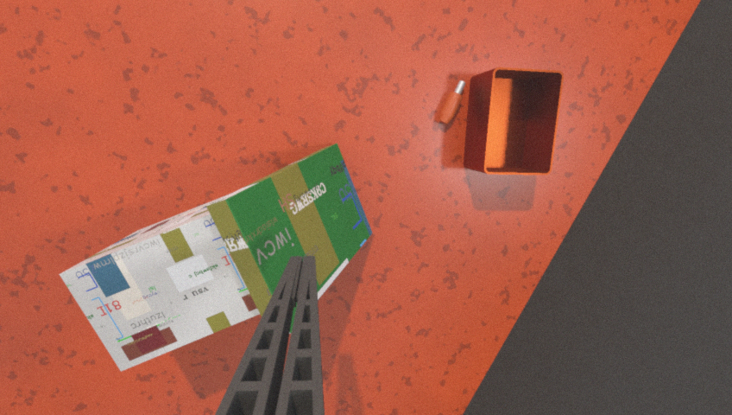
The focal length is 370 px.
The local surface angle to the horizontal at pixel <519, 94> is 0°.
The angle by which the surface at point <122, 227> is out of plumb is 90°.
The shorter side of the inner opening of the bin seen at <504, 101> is 5.0 centimeters.
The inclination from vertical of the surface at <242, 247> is 60°.
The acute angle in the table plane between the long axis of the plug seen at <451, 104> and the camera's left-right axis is 65°.
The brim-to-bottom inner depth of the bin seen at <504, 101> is 3.9 centimeters.
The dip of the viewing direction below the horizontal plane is 76°.
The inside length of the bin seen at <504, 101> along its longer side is 7.2 centimeters.
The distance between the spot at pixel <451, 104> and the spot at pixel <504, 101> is 4.9 centimeters.
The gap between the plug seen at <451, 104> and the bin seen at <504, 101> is 0.6 centimeters.
